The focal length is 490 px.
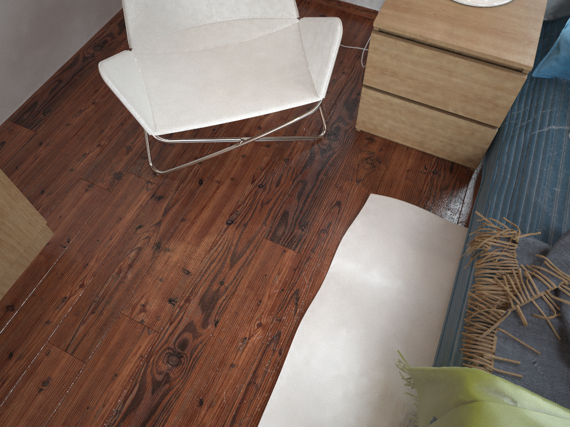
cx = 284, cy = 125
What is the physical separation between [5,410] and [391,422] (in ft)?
3.19

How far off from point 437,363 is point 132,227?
963 mm

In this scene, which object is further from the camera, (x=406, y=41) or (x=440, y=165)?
(x=440, y=165)

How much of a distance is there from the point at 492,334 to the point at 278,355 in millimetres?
555

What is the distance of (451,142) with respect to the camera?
1.57 metres

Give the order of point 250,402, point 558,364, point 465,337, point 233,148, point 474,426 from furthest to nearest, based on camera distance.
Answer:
point 233,148 → point 250,402 → point 465,337 → point 558,364 → point 474,426

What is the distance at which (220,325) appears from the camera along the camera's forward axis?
136 centimetres

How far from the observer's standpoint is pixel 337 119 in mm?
1799

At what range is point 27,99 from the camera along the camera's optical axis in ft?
6.16

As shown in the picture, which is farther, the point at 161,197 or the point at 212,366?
the point at 161,197

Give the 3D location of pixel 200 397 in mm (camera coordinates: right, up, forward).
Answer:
(-216, -699, 1246)

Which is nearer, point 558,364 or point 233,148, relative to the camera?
point 558,364

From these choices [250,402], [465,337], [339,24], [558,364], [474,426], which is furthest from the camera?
[339,24]

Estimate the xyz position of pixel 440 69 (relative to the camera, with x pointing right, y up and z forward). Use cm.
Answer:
(44, 16, 137)

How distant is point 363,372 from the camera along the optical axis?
1258 mm

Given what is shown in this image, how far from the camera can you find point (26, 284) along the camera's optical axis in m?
1.43

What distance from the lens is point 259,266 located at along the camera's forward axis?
146cm

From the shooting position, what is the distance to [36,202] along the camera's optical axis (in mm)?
1602

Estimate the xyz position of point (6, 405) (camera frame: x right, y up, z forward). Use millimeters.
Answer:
(-711, -717, 1241)

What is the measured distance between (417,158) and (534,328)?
2.38ft

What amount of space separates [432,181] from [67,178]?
1237mm

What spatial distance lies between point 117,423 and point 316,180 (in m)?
0.88

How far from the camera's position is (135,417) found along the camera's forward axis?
1.22m
